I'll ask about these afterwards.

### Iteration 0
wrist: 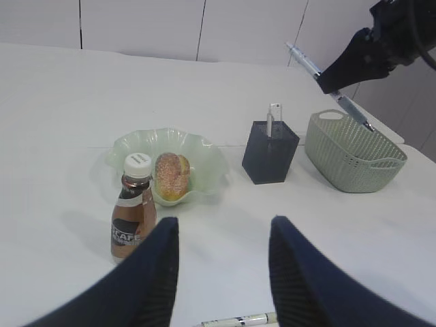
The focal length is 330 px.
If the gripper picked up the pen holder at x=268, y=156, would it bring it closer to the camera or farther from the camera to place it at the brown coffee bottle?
Closer
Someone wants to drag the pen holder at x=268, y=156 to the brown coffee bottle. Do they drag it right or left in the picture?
Left
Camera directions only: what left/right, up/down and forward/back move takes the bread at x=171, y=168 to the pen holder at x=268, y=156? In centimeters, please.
Right: 17.7 centimetres, up: 2.0 centimetres and forward: 7.6 centimetres

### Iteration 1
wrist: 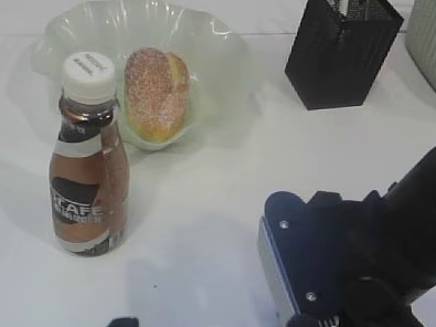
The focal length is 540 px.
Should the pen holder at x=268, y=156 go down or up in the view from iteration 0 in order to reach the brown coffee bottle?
Down
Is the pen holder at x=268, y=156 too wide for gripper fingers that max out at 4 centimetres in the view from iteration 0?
Yep
